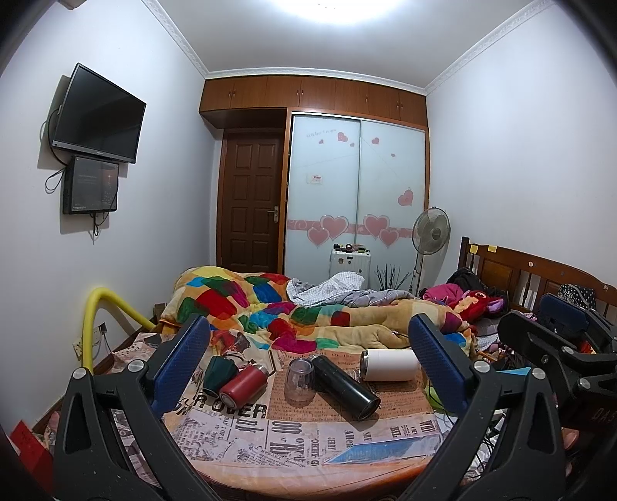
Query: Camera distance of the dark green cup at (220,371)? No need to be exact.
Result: About 451 mm
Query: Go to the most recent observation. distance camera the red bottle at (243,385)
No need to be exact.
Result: About 430 mm
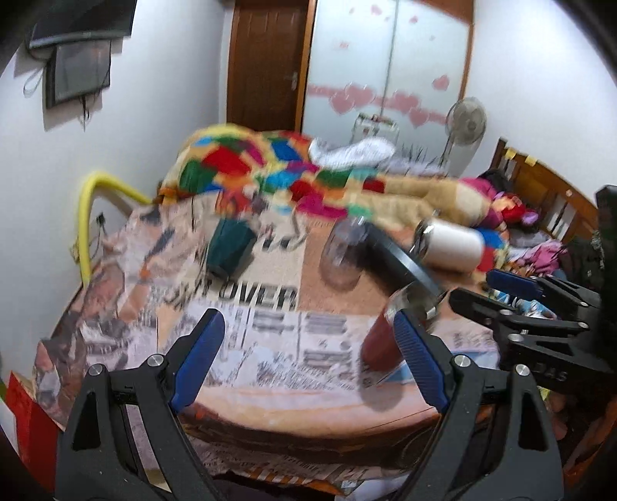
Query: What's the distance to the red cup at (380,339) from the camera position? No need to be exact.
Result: About 235 mm
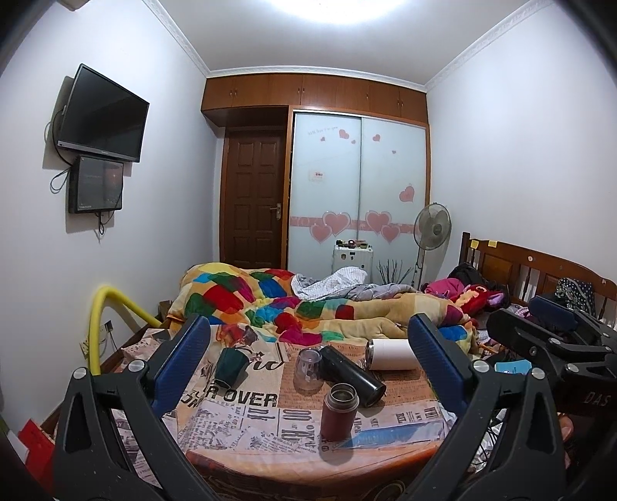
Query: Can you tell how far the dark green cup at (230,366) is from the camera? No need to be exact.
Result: About 472 mm
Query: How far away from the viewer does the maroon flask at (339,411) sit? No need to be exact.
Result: About 312 mm
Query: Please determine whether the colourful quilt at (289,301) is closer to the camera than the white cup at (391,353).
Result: No
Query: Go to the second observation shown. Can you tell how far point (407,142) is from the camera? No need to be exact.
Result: About 1994 mm
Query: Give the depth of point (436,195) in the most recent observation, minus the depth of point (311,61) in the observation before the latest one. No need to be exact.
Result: 588 mm
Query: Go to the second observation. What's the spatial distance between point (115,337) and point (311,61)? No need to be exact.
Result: About 2257 mm
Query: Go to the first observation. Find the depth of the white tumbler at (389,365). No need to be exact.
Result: About 483 mm
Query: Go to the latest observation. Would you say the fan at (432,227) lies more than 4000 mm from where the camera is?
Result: No
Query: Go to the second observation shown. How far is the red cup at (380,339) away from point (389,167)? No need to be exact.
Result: About 795 mm
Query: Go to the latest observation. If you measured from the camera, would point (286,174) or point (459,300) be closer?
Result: Point (459,300)
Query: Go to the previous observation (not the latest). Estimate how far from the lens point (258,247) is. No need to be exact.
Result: About 434 mm
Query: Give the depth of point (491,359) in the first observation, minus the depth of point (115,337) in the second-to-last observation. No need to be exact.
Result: 448 mm
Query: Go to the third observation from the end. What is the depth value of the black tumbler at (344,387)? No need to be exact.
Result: About 431 mm
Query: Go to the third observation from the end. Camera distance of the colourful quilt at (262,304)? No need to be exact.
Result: About 1139 mm
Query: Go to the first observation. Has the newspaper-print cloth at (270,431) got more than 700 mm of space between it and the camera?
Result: No
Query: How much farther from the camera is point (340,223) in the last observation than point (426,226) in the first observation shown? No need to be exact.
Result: 561 mm
